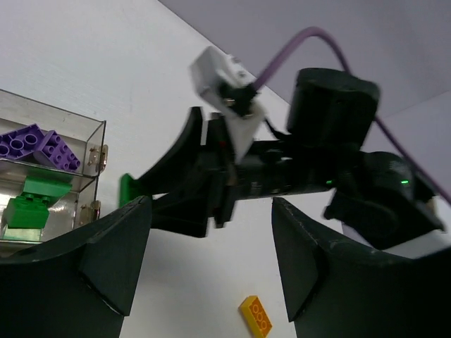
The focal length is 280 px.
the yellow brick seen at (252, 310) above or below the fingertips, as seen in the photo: Below
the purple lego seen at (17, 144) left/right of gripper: Left
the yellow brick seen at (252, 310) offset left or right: 6.1 cm right
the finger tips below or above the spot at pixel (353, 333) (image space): Above
